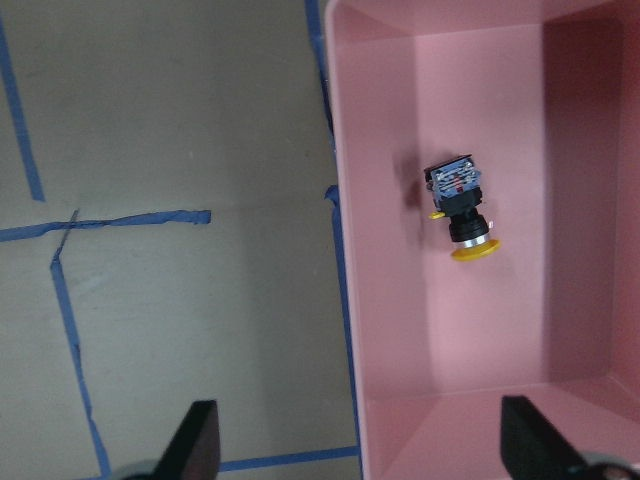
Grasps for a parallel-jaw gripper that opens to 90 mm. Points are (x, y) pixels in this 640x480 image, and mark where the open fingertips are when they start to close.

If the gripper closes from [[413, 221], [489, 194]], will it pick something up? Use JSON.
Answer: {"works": true}

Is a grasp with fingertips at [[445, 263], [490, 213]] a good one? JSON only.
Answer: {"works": true}

